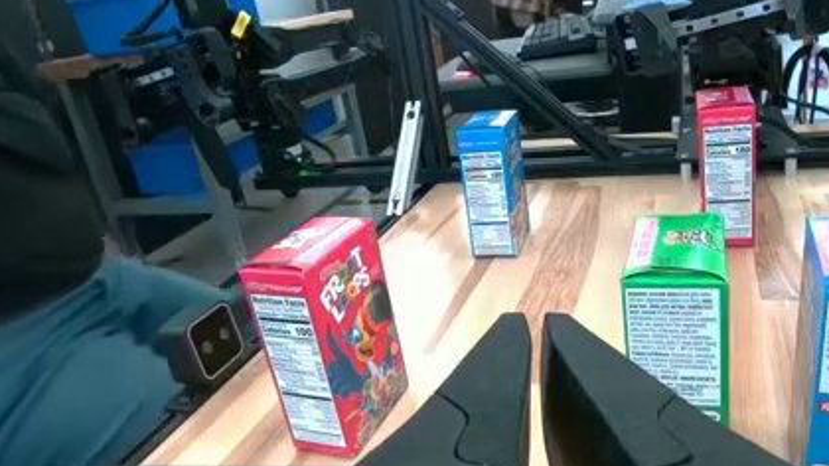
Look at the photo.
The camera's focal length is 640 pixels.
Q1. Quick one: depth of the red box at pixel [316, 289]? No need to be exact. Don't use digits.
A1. thirty-three centimetres

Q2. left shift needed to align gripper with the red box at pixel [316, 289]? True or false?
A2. true

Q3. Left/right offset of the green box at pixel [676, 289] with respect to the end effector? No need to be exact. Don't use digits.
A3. right by seven centimetres

